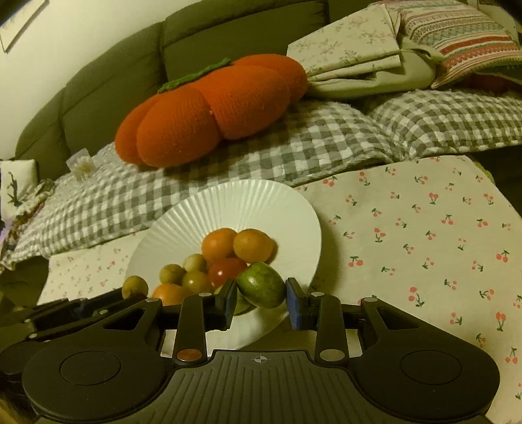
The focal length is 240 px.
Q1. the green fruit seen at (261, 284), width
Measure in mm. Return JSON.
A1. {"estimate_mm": 28}

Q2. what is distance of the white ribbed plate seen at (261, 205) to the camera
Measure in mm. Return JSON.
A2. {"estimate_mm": 268}

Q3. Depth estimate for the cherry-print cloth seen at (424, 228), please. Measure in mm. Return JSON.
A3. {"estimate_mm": 209}

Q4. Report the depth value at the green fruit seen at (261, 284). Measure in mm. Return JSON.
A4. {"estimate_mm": 130}

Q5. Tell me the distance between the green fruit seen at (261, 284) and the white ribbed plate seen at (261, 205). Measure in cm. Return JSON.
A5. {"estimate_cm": 14.8}

